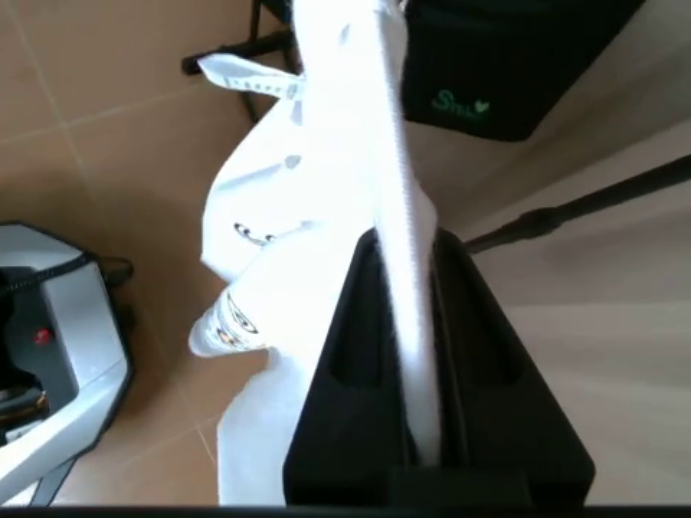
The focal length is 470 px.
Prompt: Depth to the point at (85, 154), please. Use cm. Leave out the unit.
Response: 115.5

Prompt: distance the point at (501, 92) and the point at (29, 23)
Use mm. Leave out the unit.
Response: 1164

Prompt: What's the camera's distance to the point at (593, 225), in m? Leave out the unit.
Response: 0.789

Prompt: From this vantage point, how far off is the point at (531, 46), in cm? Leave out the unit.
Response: 56.0

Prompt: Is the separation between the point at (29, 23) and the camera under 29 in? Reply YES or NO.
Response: NO

